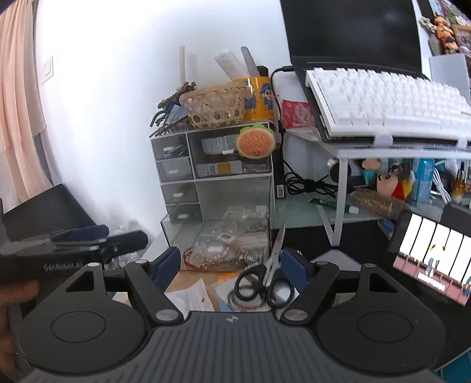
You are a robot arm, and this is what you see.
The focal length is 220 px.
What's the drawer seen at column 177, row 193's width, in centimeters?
around 4.0cm
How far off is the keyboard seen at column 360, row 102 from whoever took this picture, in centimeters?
around 23.2cm
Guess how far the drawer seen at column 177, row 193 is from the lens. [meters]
around 0.425m
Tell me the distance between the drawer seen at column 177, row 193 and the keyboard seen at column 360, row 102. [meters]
around 0.358m
